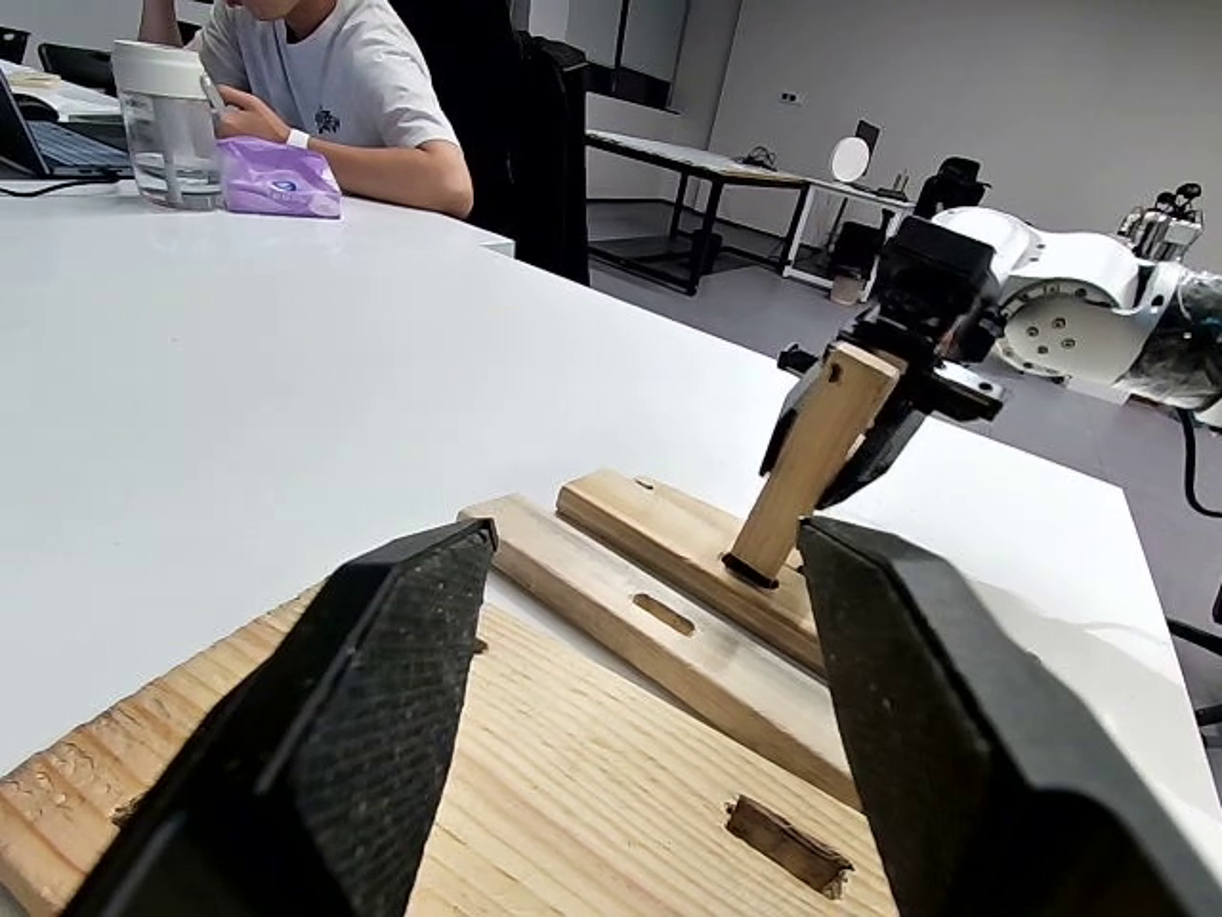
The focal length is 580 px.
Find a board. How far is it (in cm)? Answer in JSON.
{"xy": [732, 679], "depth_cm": 22.8}
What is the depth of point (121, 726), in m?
0.158
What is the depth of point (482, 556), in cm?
9.6
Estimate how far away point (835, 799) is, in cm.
20.7
